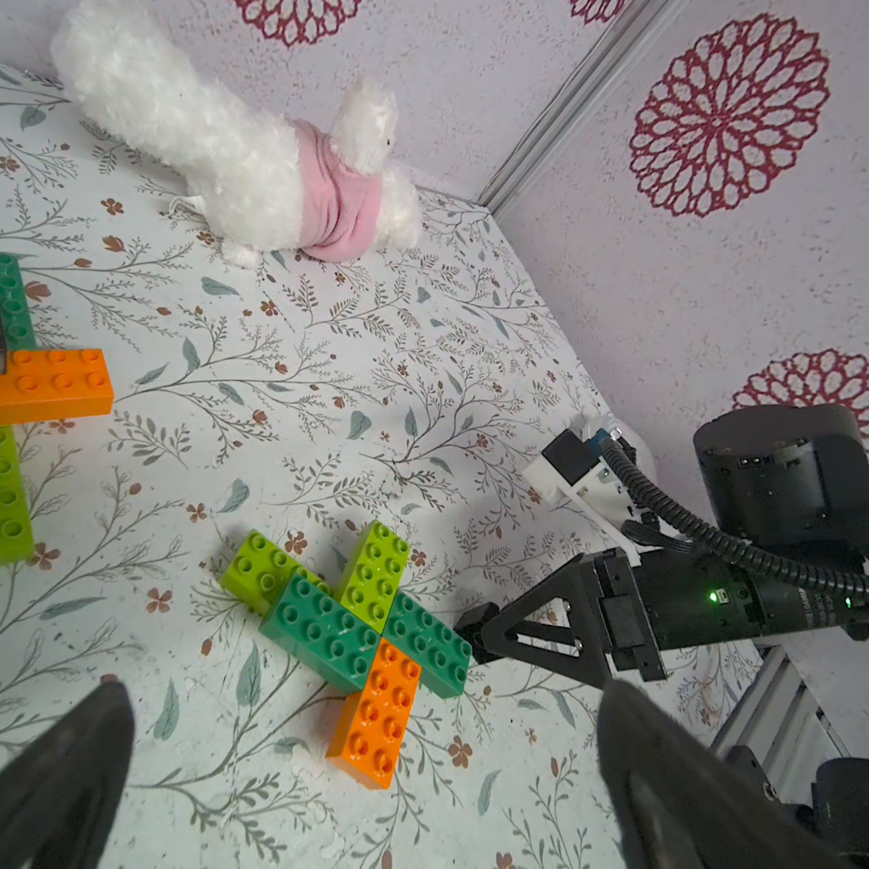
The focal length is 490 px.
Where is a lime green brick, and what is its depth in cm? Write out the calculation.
Pixel: (374, 571)
Endpoints: (358, 616), (390, 529)
Size in the image = sqrt((390 - 358)^2 + (616 - 529)^2) = 93 px
Real size: about 5.8 cm
Distance from the camera = focal length * real size / size in the image = 490 * 5.8 / 93 = 30.6 cm
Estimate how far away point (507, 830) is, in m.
0.315
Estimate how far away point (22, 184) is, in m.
0.361
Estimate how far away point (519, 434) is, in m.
0.541
